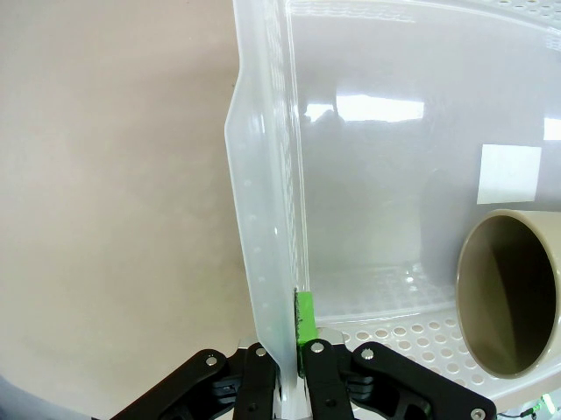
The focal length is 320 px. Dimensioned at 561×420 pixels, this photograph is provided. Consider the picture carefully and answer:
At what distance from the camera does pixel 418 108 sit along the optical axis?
5.77 inches

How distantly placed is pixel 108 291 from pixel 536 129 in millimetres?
301

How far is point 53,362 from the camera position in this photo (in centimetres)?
23.3

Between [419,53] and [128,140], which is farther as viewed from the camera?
[128,140]

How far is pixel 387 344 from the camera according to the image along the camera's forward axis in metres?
0.179

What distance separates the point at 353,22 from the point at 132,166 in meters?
0.139

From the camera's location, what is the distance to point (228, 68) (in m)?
0.143

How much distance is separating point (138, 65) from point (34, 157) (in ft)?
0.322

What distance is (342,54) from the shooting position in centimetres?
13.8

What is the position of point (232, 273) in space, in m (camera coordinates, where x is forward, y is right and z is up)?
(0.183, -0.028, -0.035)

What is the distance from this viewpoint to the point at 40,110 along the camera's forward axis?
0.498 ft

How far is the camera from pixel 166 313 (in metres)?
0.197

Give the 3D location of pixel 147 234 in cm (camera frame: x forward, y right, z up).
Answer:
(17.7, -7.8, -1.2)

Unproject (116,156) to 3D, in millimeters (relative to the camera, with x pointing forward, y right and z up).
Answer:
(161, -92, 33)

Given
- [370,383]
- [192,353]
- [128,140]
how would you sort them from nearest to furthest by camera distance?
[370,383] → [128,140] → [192,353]

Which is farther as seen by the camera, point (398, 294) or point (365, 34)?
point (398, 294)

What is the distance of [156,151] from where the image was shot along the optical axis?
160 mm

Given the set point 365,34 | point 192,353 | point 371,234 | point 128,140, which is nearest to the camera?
point 365,34

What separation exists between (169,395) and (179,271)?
113 mm

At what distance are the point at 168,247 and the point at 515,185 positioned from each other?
0.714 feet

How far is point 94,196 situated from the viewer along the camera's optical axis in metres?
0.170

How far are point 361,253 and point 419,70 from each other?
108mm

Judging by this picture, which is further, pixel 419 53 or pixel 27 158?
pixel 27 158
